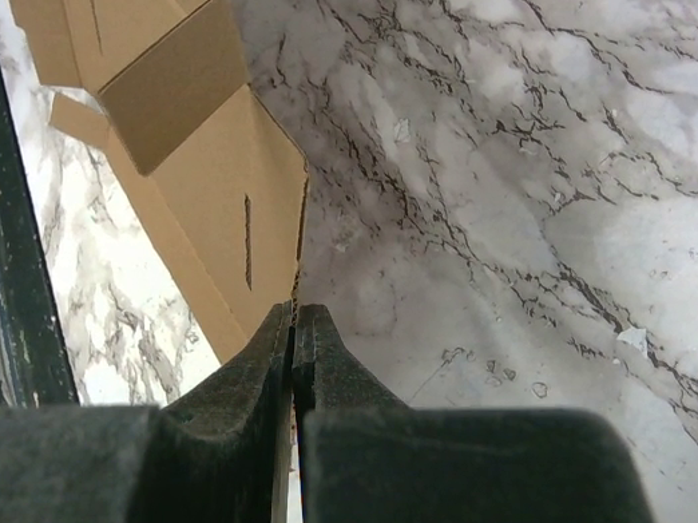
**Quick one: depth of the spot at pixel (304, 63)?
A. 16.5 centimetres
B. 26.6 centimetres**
B

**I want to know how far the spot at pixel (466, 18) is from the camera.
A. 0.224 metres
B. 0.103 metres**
A

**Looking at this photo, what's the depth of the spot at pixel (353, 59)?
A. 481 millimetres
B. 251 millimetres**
B

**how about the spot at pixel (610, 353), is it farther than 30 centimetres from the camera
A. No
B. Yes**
A

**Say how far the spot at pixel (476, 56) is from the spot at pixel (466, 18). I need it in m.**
0.019 metres.

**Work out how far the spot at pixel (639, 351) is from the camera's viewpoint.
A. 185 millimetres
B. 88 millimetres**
A

